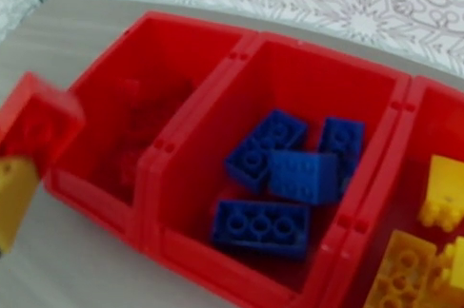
Prompt: Laying a cloth over one half of the frame, left or right, which half leaves the yellow brick near <449, 183> uncovered?
Response: left

Prompt: In pixel coordinates, is x of the yellow brick near <449, 183> minus x of the small blue studded plastic brick near <258, 225> positive or negative?
Response: positive

